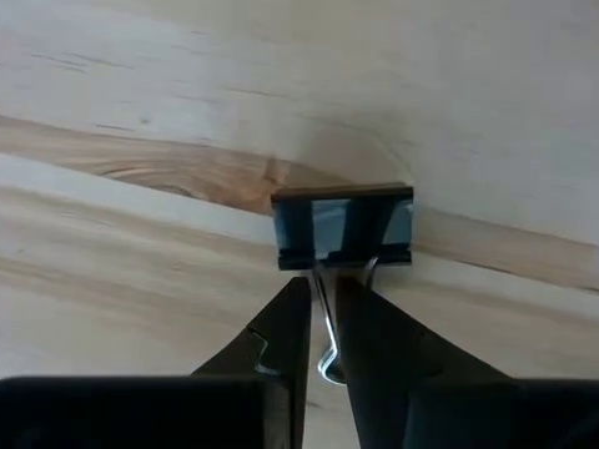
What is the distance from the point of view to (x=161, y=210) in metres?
0.11

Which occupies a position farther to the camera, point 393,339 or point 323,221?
point 323,221

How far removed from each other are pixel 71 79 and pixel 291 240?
75mm

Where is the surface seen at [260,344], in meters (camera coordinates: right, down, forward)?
(-0.007, 0.020, 0.067)

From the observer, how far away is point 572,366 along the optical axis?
10.8 centimetres

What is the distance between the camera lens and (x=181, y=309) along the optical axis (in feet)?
0.38

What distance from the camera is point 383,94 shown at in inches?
4.04

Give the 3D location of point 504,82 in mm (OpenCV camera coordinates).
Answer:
(50, -35, 100)

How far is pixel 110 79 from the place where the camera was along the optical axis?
10.8 centimetres

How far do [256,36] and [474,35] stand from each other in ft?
0.18

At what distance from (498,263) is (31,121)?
0.438ft

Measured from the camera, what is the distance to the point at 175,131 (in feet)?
0.36

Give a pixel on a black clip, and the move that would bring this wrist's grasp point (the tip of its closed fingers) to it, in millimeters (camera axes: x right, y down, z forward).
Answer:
(341, 227), offset (2, -19, -12)

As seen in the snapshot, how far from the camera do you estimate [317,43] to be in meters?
0.10

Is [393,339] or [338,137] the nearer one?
[393,339]

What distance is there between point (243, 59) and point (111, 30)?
0.04 m

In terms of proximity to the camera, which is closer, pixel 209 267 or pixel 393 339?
pixel 393 339

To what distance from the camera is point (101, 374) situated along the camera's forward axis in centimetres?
12.2
